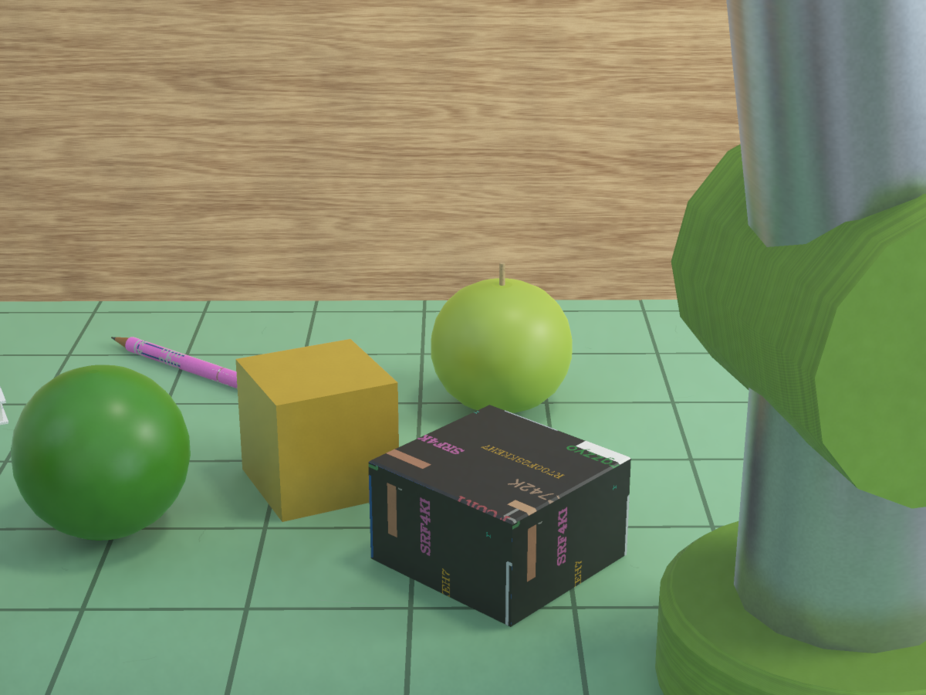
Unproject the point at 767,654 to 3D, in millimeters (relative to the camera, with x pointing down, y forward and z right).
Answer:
(92, 459, 91)

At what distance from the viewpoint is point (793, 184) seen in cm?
41.3

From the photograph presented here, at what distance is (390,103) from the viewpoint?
1095mm

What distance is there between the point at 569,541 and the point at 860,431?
0.530ft

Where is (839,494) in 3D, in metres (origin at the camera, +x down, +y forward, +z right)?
(0.042, 0.442, 0.108)

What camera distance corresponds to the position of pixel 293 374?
0.613 m

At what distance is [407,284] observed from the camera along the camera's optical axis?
1.148m

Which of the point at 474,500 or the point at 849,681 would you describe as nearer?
the point at 849,681

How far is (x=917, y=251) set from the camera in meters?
0.394

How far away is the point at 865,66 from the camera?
38.9 cm

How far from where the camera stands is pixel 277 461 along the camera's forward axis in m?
0.597

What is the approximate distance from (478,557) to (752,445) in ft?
0.381

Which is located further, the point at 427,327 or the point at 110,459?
the point at 427,327

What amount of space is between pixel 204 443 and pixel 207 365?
7.0 cm

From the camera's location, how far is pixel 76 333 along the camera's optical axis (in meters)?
0.789

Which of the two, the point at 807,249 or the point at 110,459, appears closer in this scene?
the point at 807,249

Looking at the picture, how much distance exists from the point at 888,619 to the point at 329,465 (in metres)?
0.236
